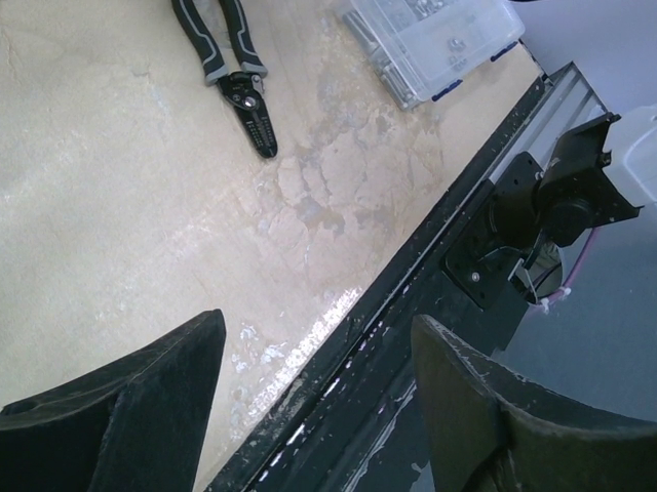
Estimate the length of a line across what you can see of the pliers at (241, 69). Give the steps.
True size: about 5.1 cm
Opposite edges: (208, 85), (261, 61)
Apparent size = sqrt((261 - 208)^2 + (85 - 61)^2) = 58 px
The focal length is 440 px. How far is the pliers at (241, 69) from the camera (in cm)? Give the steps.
Distance from the camera = focal length * true size / apparent size = 440 * 5.1 / 58 = 38.7 cm
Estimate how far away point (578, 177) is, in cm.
35.1
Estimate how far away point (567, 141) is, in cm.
38.8
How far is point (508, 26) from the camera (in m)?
0.509
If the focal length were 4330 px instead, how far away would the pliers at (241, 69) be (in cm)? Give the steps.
Distance from the camera = focal length * true size / apparent size = 4330 * 5.1 / 58 = 380.7 cm
